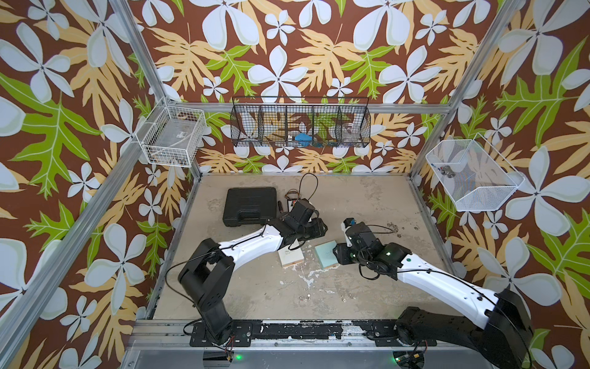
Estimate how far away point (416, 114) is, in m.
0.996
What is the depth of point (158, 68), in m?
0.847
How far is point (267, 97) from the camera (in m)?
0.904
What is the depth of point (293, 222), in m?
0.683
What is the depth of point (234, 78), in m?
0.873
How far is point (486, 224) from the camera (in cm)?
78.5
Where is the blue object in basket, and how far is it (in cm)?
(304, 139), 96.5 cm
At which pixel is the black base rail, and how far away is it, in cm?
(384, 332), 76.0 cm
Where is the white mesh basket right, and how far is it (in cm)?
(476, 177), 83.3 cm
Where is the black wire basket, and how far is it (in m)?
(265, 122), 1.007 m
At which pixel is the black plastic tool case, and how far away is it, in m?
(243, 205), 1.035 m
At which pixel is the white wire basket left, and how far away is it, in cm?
(171, 135), 86.1 cm
